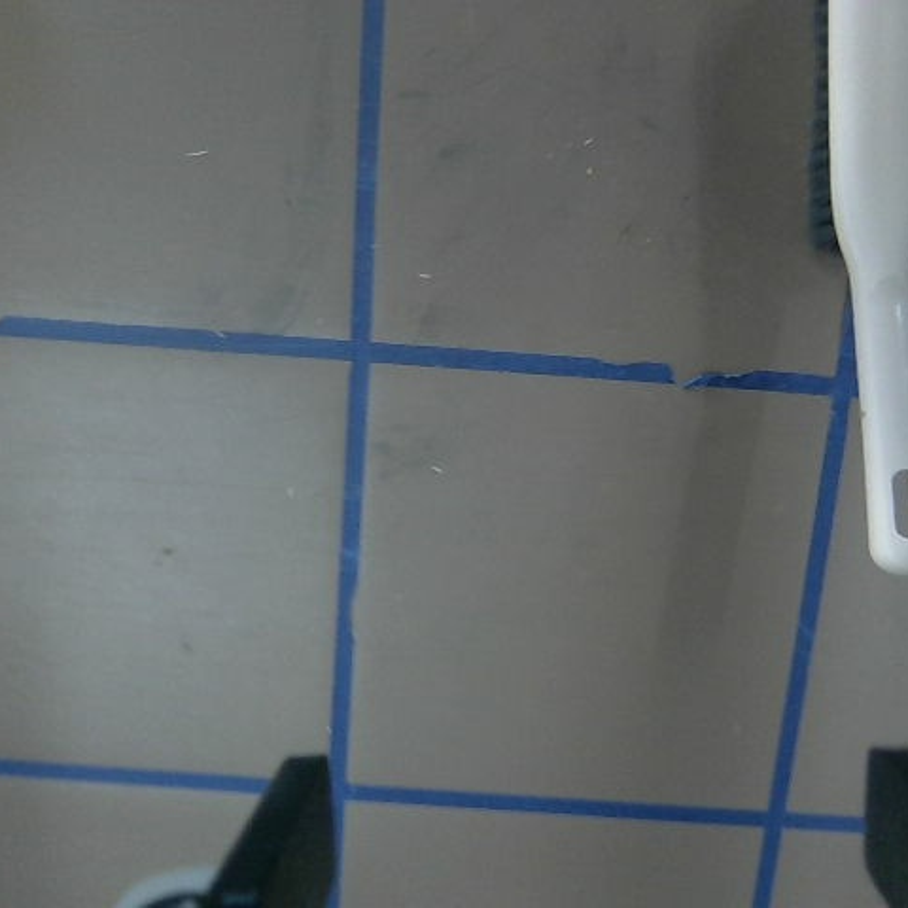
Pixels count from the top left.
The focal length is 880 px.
| lateral and vertical gripper move to the brush handle at (876, 36) | Right by 0.13 metres, up by 0.21 metres. |
| range to the brush handle at (876, 36) | 0.35 metres. |
